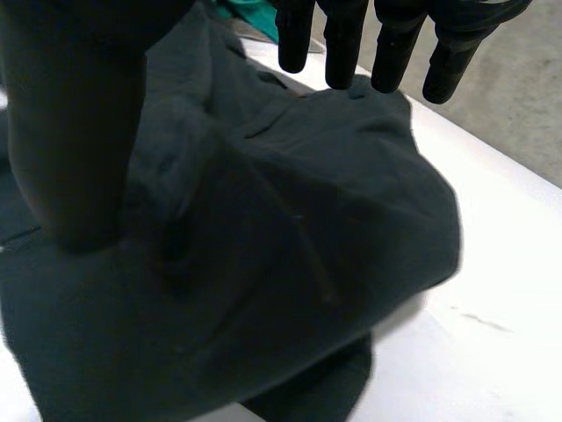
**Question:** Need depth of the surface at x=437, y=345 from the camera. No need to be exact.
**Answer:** 20cm

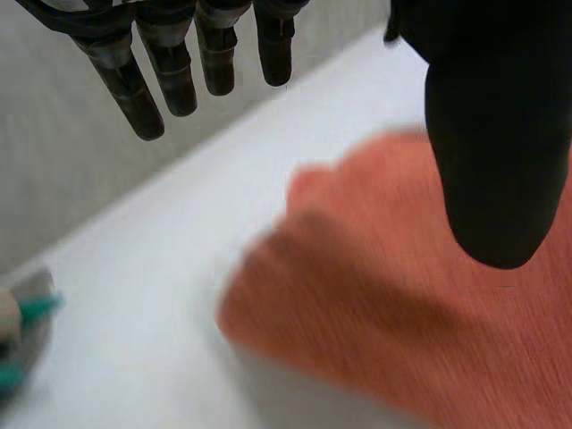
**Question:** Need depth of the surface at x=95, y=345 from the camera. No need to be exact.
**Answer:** 31cm

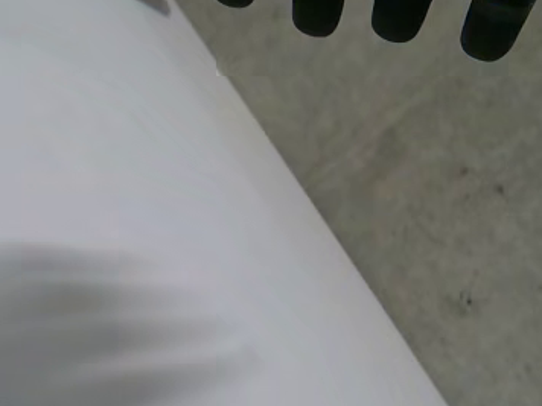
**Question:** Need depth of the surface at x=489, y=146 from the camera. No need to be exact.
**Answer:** 64cm

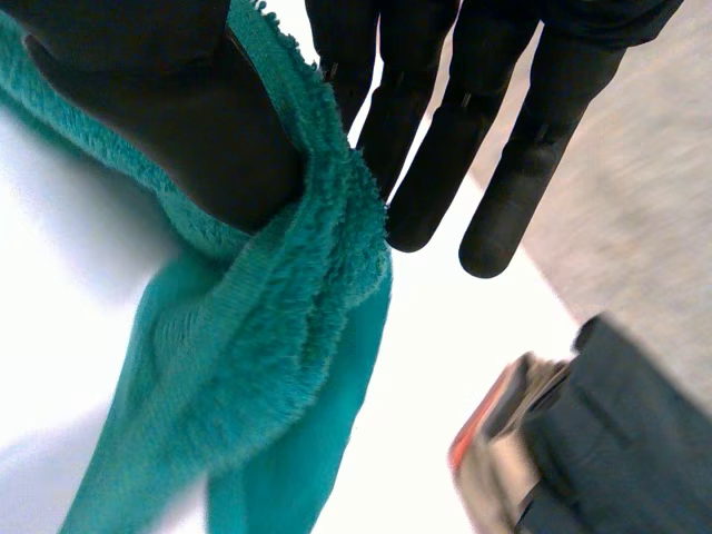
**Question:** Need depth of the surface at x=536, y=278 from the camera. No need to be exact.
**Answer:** 69cm

